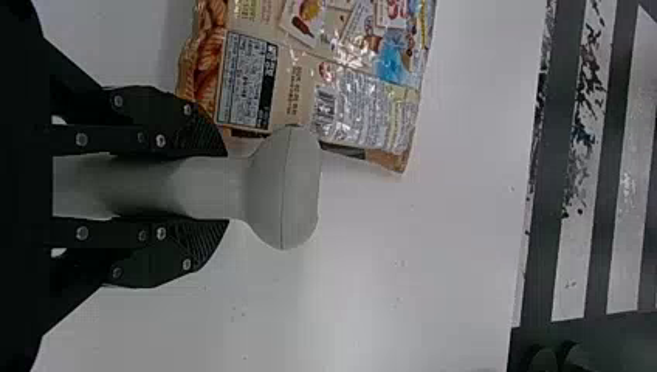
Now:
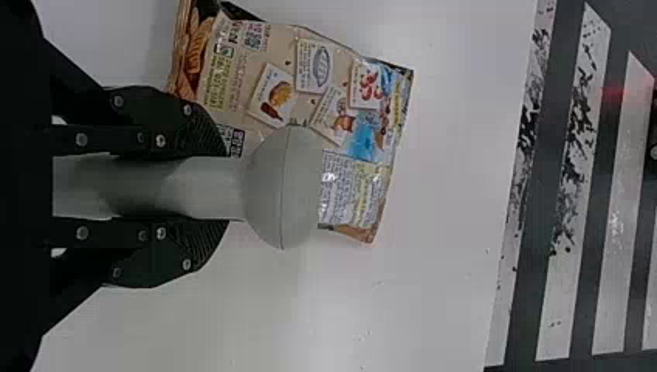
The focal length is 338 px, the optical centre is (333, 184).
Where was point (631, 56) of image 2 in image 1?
[641, 10]
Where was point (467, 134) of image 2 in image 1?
[488, 68]
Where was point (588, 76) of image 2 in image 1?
[596, 33]
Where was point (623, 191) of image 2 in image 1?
[635, 150]
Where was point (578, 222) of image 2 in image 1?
[589, 183]
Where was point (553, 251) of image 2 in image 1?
[566, 214]
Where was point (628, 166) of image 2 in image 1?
[639, 125]
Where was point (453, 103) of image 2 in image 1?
[473, 35]
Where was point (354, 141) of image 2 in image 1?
[381, 62]
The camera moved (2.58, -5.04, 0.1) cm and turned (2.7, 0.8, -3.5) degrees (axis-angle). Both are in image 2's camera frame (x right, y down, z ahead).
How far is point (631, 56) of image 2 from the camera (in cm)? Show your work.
Match in image 1: (641, 10)
Lens distortion: small
Without the rotation = (641, 10) rotated by (-2.7, -0.8, 3.5) degrees = (635, 50)
Shift in y = 50 - 56 = -6 px, too small to triangulate
Estimated depth ≈ 254.6 cm
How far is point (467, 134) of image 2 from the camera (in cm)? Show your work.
Match in image 1: (488, 68)
Lens distortion: small
Without the rotation = (488, 68) rotated by (-2.7, -0.8, 3.5) degrees = (486, 95)
Shift in y = 95 - 134 = -39 px
Pixels from centre = 95 - 184 = -89 px
Depth = (focal length * move down - pixels from centre * move ahead) / shift = (338 * (-5.04) - (-89) * 0.1) / (-39) = (-1703.52 - (-8.9)) / (-39) = -1694.62 / (-39) = 43.5 cm
